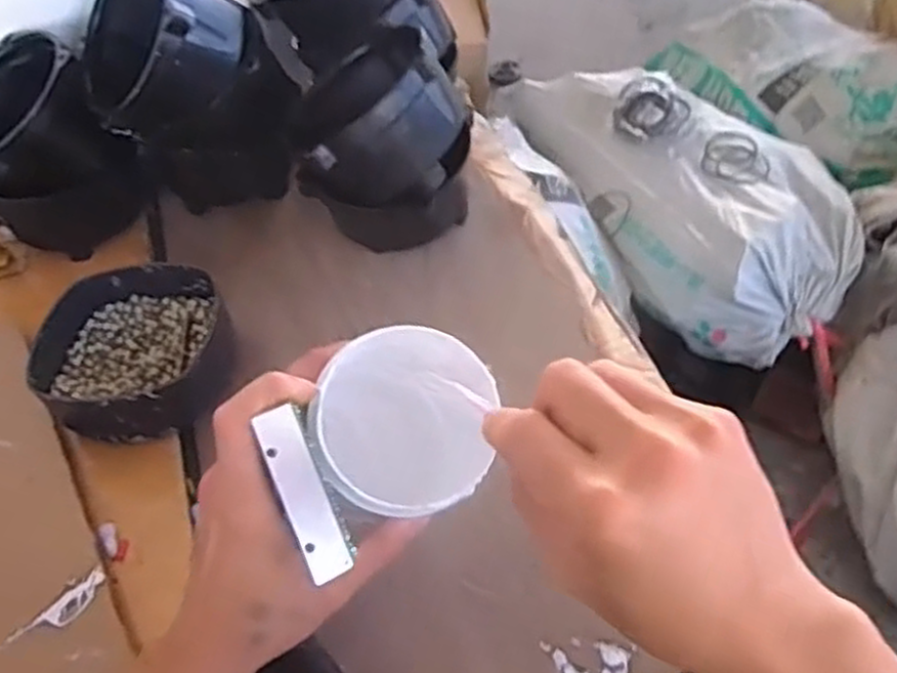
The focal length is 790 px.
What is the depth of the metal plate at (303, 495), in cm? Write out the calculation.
Edges: (273, 408), (338, 578)
Actual size ≈ 8.2 cm
Size in the image = √((338 - 273)² + (578 - 408)²) = 182 px
Distance from the camera = focal length · actual size / size in the image = 790 · 8.2 / 182 = 35.6 cm
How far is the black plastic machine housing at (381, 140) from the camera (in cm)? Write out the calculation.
Edges: (386, 27), (384, 253)
Actual size ≈ 16.9 cm
Size in the image = √((386 - 384)² + (253 - 27)²) = 226 px
Distance from the camera = focal length · actual size / size in the image = 790 · 16.9 / 226 = 59.1 cm
